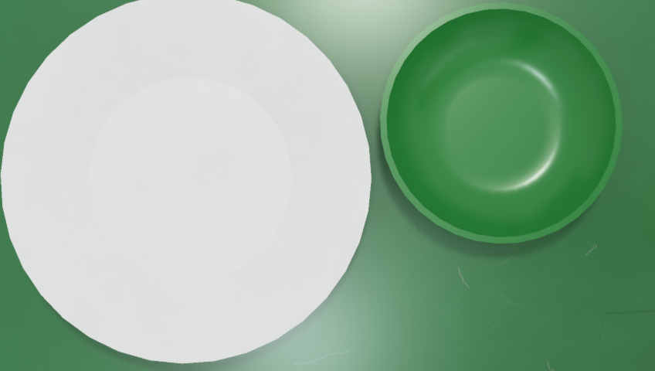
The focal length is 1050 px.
<question>Is point 176,257 out past 300 millimeters from the camera? Answer yes or no.</question>
<answer>yes</answer>
<question>The bowl at 500,123 from point 598,254, distance?</question>
<answer>about 78 millimeters</answer>
<question>How far does the plate at 185,178 lie from the point of view of this shot?</question>
<answer>about 502 millimeters</answer>
<question>Work out how far point 207,283 is from the camera's viewpoint.</question>
<answer>about 498 millimeters</answer>
<question>Tell me how far into the scene the bowl at 500,123 sits, measured from the camera.</question>
<answer>about 503 millimeters</answer>
<question>Could you check if point 271,69 is closer to the camera than 800 millimeters? Answer yes or no.</question>
<answer>yes</answer>
<question>how far apart point 271,69 and the plate at 185,178</question>
<answer>about 66 millimeters</answer>
